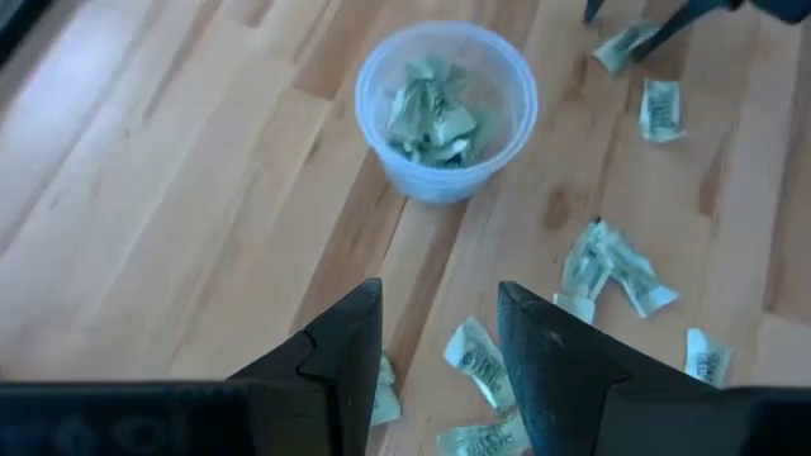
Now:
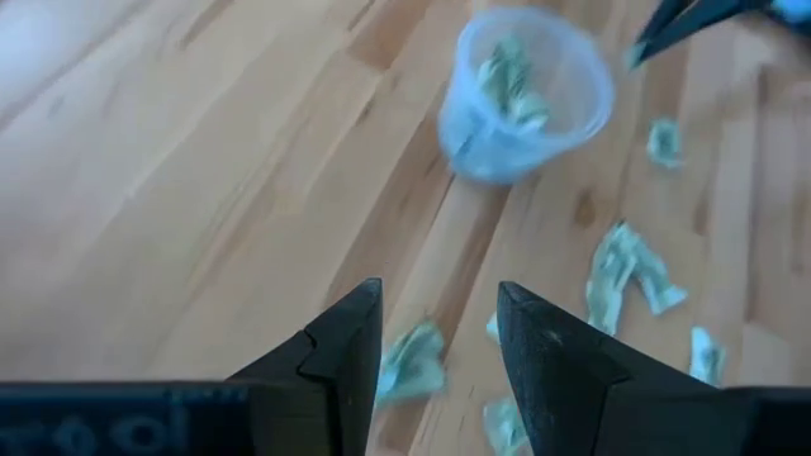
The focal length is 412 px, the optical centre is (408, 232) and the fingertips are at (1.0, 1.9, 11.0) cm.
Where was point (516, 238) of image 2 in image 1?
[476, 253]
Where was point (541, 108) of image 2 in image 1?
[468, 126]
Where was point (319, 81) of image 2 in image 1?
[269, 125]
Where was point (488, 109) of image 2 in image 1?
[401, 155]
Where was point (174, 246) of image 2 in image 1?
[163, 298]
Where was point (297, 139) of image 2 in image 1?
[252, 188]
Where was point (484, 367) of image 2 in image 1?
[442, 394]
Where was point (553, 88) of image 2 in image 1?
[484, 88]
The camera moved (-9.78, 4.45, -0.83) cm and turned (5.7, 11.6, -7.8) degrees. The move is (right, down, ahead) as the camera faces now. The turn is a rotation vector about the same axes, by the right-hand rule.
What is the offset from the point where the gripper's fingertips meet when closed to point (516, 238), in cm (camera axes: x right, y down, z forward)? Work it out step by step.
In image 1: (476, 253)
Lens distortion: small
Corrected for the turn = (476, 253) rotated by (-5.7, -11.6, 7.8) degrees = (386, 297)
Disparity in x = 386 - 516 = -130 px
Pixels from centre = 386 - 408 = -22 px
Depth = (focal length * move right - pixels from centre * move ahead) / disparity = (412 * (-9.78) - (-22) * (-0.83)) / (-130) = (-4029.36 - 18.26) / (-130) = -4047.62 / (-130) = 31.1 cm
Right of the camera = (x - centre x) * depth / focal length = (516 - 408) * 31.1 / 412 = 8.2 cm
Down from the camera = (y - centre y) * depth / focal length = (238 - 232) * 31.1 / 412 = 0.5 cm
From the fingertips = (right, down, depth) - fingertips = (8.2, 0.5, 31.1) - (1.0, 1.9, 11.0) = (7.2, -1.4, 20.1) cm
Between the fingers? no
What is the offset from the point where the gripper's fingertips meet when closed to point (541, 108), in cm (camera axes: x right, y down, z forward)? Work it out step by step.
In image 1: (468, 126)
Lens distortion: small
Corrected for the turn = (468, 126) rotated by (-5.7, -11.6, 7.8) degrees = (395, 173)
Disparity in x = 395 - 541 = -146 px
Pixels from centre = 395 - 408 = -13 px
Depth = (focal length * move right - pixels from centre * move ahead) / disparity = (412 * (-9.78) - (-13) * (-0.83)) / (-146) = (-4029.36 - 10.79) / (-146) = -4040.15 / (-146) = 27.7 cm
Right of the camera = (x - centre x) * depth / focal length = (541 - 408) * 27.7 / 412 = 8.9 cm
Down from the camera = (y - centre y) * depth / focal length = (108 - 232) * 27.7 / 412 = -8.3 cm
From the fingertips = (right, down, depth) - fingertips = (8.9, -8.3, 27.7) - (1.0, 1.9, 11.0) = (7.9, -10.2, 16.7) cm
Between the fingers? no
